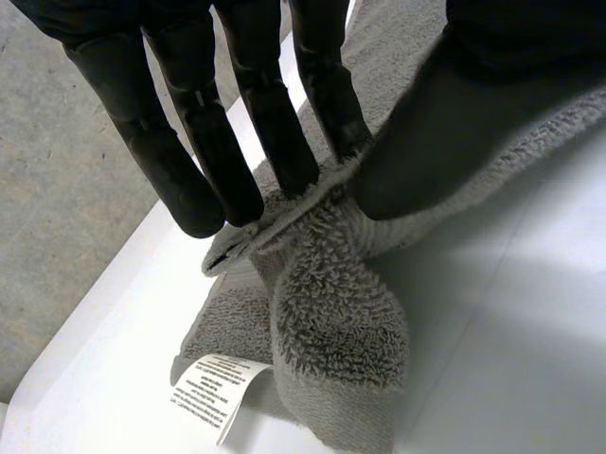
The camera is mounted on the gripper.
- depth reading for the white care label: 14.7 cm
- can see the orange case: 0
